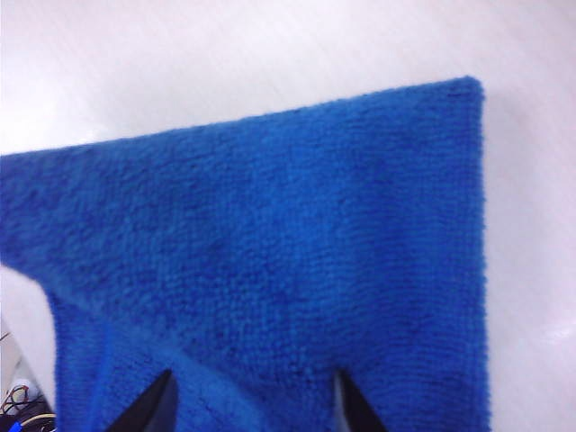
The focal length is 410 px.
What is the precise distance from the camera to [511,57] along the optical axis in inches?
4.94

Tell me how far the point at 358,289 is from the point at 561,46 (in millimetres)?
95

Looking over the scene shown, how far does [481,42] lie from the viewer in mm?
127

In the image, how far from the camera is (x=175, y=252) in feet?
0.36

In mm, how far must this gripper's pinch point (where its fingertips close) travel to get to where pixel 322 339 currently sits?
21

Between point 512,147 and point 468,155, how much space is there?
0.080 ft

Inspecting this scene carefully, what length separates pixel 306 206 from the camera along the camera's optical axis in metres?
0.11

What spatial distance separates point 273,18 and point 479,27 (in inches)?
2.63

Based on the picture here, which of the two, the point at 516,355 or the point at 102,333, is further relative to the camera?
the point at 102,333

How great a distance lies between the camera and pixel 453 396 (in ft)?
0.36

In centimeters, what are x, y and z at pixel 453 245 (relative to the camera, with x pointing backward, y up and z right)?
(-11.1, -0.8, 4.3)

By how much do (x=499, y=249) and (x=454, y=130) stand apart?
42 millimetres

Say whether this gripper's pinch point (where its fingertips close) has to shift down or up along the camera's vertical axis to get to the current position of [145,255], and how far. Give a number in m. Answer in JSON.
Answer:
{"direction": "up", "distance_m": 0.026}

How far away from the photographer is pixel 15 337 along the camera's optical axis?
170 mm

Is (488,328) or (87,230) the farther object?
(488,328)

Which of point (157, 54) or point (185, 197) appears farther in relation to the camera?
point (157, 54)

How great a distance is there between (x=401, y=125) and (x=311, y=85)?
0.132ft

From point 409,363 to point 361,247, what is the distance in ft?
0.11

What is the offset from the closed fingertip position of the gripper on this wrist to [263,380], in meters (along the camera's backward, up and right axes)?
(-0.015, -0.007, 0.001)

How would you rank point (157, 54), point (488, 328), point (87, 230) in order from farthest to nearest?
point (157, 54) → point (488, 328) → point (87, 230)

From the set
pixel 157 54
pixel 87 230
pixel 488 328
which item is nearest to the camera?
pixel 87 230

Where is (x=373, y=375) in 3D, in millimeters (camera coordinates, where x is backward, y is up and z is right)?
(-110, -43, 21)

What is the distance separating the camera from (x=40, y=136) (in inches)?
6.49

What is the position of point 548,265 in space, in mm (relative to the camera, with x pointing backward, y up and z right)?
(-125, -15, 77)

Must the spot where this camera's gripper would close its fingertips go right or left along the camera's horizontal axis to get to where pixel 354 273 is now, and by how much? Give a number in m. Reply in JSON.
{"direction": "right", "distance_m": 0.025}

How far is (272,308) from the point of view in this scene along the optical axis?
109 millimetres

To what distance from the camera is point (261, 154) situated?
0.370 ft
